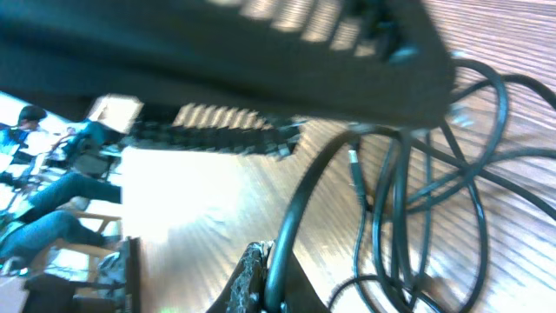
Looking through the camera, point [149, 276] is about 451 mm away.
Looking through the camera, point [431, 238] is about 210 mm away.
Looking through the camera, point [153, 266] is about 456 mm away.
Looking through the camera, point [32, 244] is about 1532 mm away.
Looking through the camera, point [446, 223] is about 208 mm away.
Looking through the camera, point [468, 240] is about 194 mm away.
